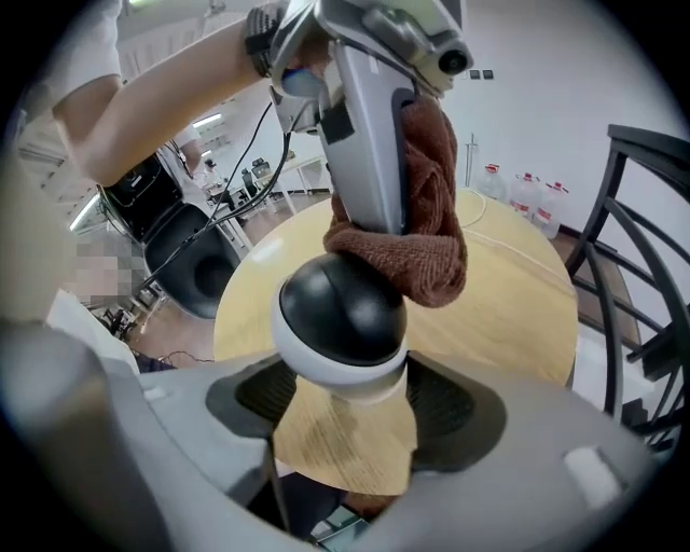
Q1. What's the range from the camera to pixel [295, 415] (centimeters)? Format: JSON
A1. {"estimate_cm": 13.4}

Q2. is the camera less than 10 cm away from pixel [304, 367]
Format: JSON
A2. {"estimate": true}

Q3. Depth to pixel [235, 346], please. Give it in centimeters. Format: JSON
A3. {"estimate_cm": 20.9}

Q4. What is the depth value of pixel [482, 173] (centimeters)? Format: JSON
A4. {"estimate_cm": 111.6}

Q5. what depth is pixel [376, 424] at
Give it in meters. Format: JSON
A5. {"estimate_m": 0.115}

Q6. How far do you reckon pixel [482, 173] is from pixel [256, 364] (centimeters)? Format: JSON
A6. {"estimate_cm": 194.1}

